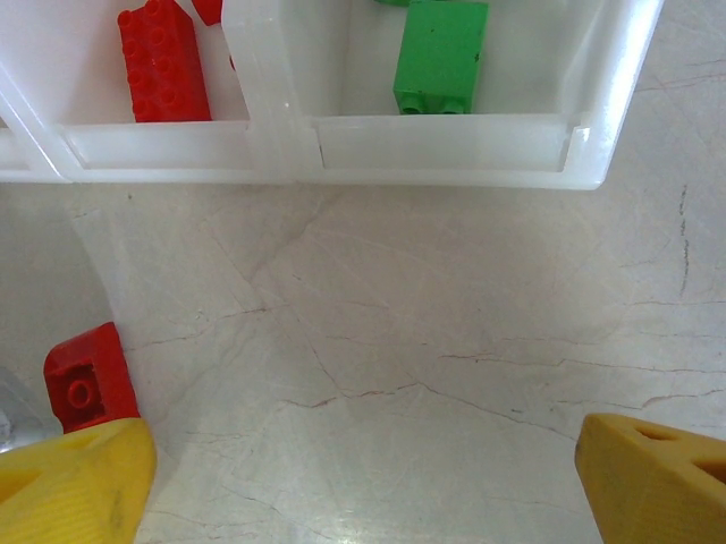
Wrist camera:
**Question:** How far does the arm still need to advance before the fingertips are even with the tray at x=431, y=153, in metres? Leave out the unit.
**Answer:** 0.102

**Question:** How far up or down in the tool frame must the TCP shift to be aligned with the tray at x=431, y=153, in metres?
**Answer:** up 0.039

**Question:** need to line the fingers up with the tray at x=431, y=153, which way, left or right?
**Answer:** right

